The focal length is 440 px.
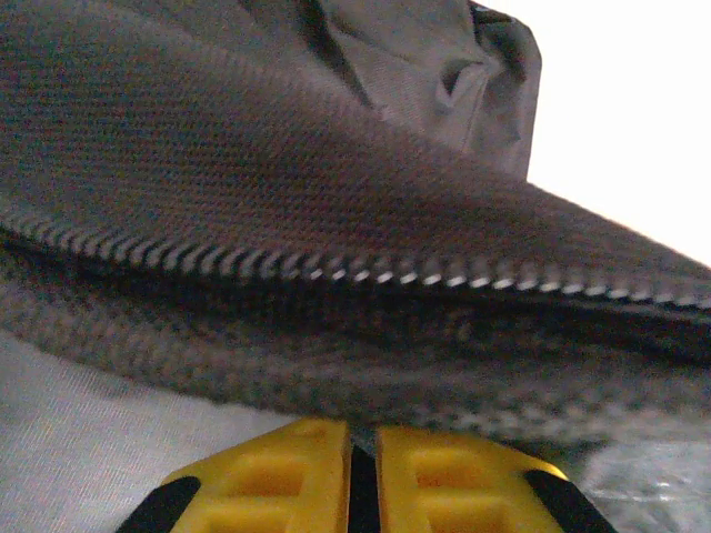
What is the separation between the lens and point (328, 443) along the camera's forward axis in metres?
0.07

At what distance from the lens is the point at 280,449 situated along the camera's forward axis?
2.85 inches

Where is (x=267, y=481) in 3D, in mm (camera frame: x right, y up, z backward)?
(-15, -35, -71)

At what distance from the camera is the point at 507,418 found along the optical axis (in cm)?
6.3

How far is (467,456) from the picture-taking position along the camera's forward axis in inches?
2.79

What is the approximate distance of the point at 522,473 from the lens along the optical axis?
0.06m

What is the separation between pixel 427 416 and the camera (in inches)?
2.57

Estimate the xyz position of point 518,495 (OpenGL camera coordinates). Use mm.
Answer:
(22, -31, -59)

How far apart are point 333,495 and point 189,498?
2.0cm

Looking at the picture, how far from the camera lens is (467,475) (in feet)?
0.23

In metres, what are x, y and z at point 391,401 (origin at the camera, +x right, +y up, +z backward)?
(0.005, -0.021, -0.066)

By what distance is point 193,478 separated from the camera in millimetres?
64

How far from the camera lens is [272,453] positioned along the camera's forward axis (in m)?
0.07
